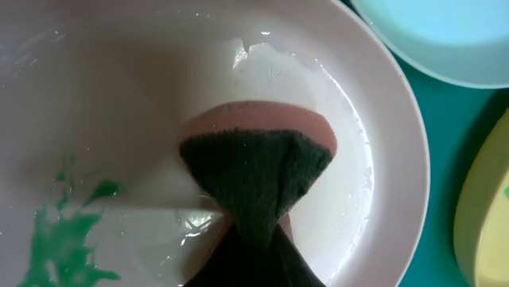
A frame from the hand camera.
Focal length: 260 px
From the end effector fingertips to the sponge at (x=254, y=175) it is 3.0 cm.
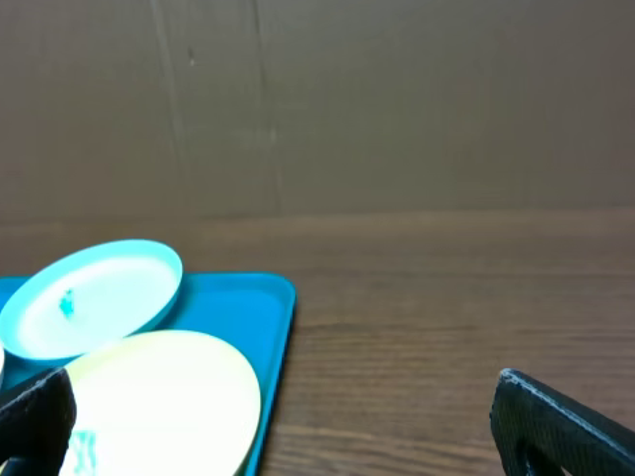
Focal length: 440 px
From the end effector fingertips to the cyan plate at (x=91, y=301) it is 43.7 cm.
